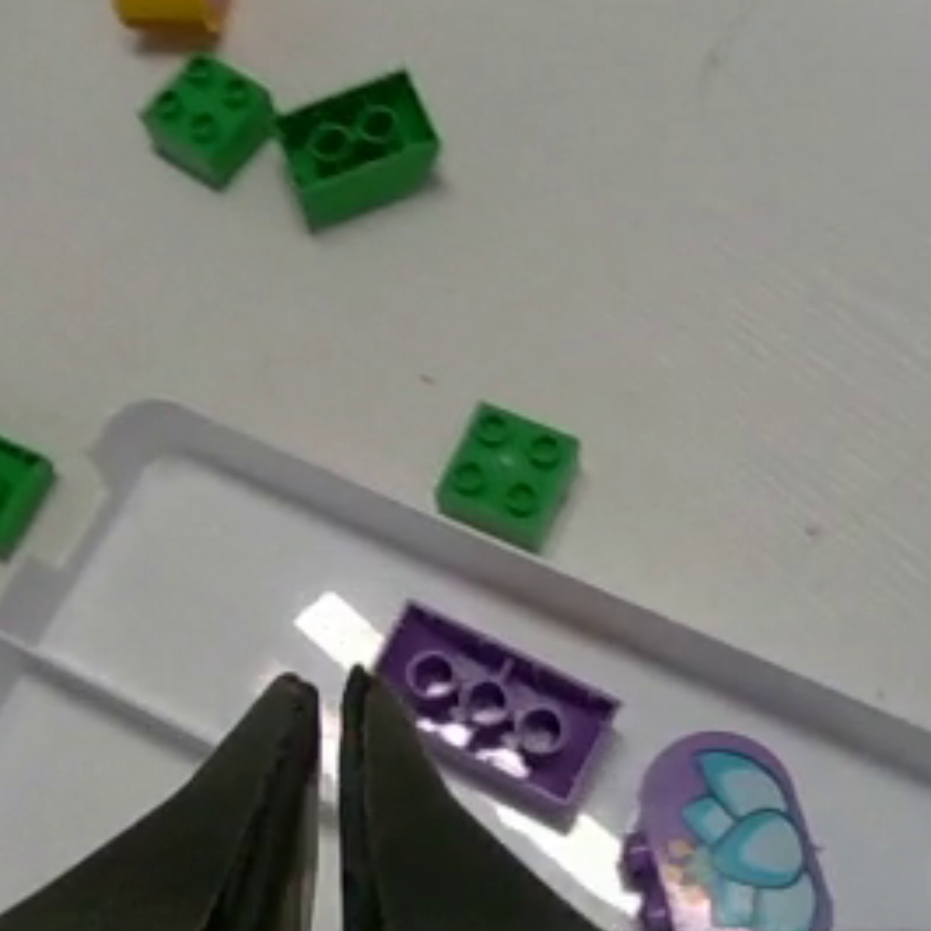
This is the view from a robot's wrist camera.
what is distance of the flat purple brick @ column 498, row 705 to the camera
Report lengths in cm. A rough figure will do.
37
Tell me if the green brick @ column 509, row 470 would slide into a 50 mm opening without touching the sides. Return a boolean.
true
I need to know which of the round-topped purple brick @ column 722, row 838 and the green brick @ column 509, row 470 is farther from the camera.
green brick
